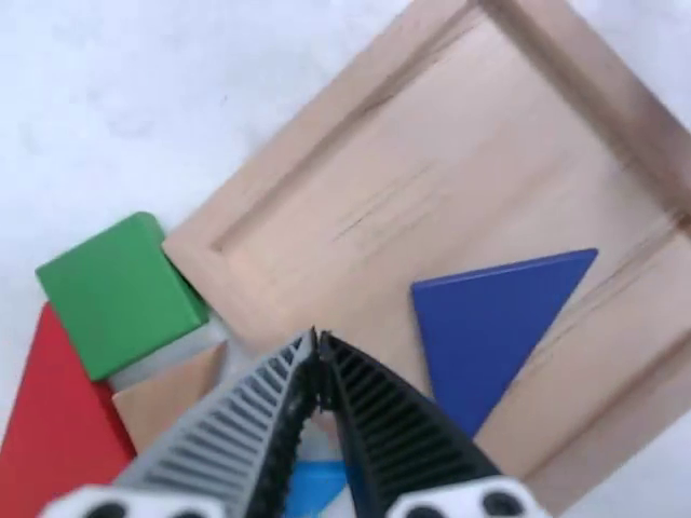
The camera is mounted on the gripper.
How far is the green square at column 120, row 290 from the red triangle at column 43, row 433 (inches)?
1.8in
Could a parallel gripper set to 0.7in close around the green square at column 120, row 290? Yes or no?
no
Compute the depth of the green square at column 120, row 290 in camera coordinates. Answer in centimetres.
13.0cm
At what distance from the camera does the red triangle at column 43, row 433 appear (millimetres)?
134mm
